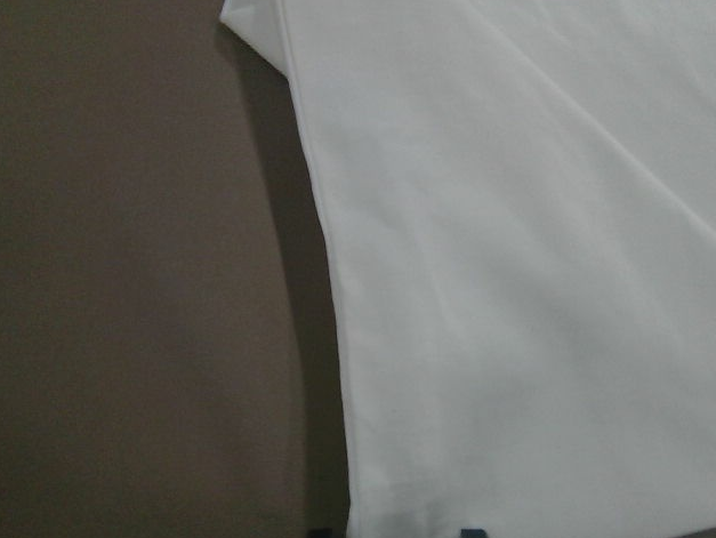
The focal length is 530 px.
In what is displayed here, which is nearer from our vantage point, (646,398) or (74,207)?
(74,207)

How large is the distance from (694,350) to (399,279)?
0.115m

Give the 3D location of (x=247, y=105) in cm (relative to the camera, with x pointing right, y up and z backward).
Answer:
(-3.8, 5.7, -18.5)

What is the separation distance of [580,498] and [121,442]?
0.471 ft

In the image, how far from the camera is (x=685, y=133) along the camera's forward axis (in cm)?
22.3

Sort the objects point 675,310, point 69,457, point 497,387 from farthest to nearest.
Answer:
point 675,310, point 497,387, point 69,457

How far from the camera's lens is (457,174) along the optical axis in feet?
0.638

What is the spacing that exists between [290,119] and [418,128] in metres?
0.047

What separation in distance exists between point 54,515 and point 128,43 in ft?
0.488

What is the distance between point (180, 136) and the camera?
177 mm

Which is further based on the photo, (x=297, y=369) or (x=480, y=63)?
(x=480, y=63)

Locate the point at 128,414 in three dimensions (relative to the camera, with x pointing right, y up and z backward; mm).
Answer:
(-66, -42, -153)

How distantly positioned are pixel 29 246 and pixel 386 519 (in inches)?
5.25

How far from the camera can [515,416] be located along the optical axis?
17.4 cm

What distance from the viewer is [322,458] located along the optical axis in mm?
160

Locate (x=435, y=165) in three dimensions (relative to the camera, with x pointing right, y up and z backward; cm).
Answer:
(2.8, 3.8, -19.3)

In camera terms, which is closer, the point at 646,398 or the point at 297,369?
the point at 297,369

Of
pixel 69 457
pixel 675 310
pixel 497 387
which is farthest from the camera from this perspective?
pixel 675 310

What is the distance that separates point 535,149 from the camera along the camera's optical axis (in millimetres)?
205

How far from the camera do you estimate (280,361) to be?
165 mm

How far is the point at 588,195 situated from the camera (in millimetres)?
204

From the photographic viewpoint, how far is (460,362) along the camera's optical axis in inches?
6.83

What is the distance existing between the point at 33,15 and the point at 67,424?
0.135 metres
